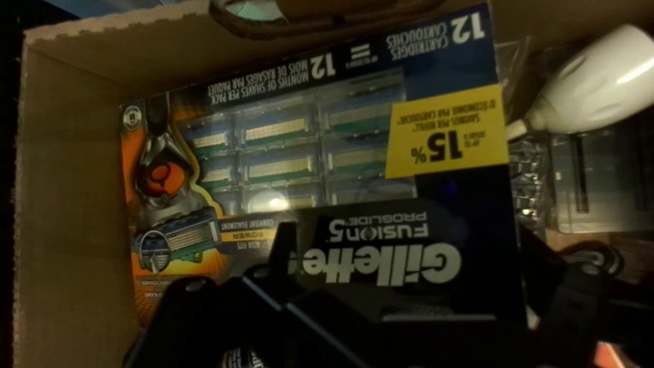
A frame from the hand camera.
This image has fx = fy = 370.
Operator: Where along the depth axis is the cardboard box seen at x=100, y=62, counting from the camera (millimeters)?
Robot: 183mm
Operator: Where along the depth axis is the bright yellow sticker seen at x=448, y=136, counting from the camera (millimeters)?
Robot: 143mm
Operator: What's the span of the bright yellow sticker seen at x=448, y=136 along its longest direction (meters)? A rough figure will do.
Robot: 0.04m
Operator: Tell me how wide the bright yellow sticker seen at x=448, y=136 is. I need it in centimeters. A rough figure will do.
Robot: 3cm
